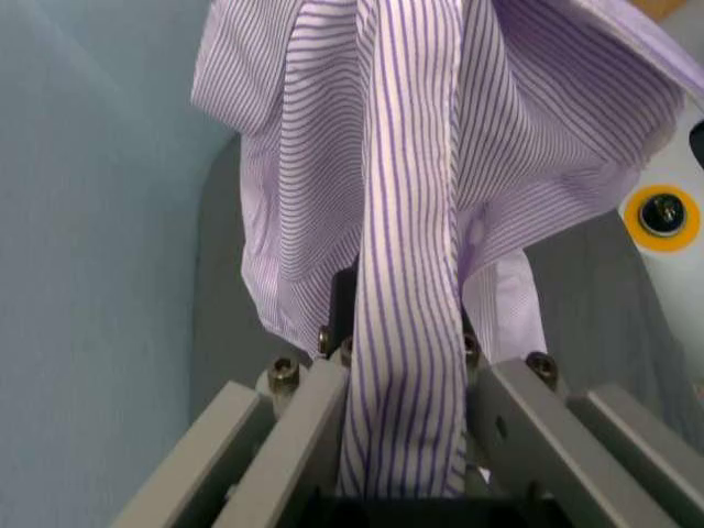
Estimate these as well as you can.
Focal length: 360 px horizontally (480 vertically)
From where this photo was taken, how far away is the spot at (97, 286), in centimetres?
About 49.4 cm

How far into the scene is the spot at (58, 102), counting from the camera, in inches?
About 19.8 in

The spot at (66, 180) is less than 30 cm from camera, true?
No

